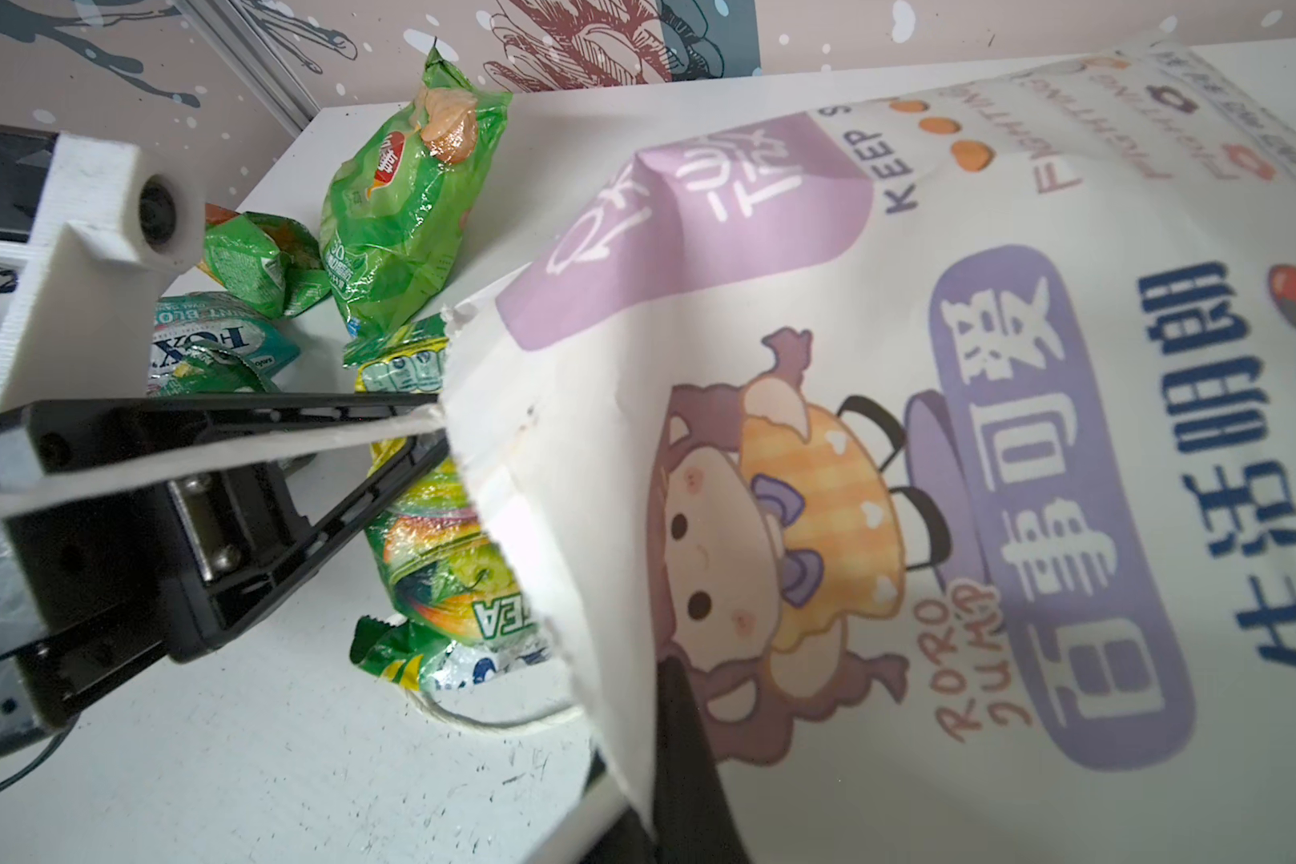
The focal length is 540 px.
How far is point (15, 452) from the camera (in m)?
0.116
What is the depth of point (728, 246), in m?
0.116
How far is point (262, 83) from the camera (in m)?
0.695
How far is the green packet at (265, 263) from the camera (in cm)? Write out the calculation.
Real size: about 7.8 cm
Edges: (257, 311), (274, 215)
Size in the image = sqrt((274 - 257)^2 + (311 - 215)^2) = 97 px
Distance = focal length * real size / size in the image = 540 * 7.8 / 97 = 43.4 cm
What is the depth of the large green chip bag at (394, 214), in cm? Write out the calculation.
Real size: about 21.1 cm
Edges: (349, 333), (451, 66)
Size in the image = sqrt((451 - 349)^2 + (333 - 66)^2) = 286 px
Distance = focal length * real size / size in the image = 540 * 21.1 / 286 = 39.8 cm
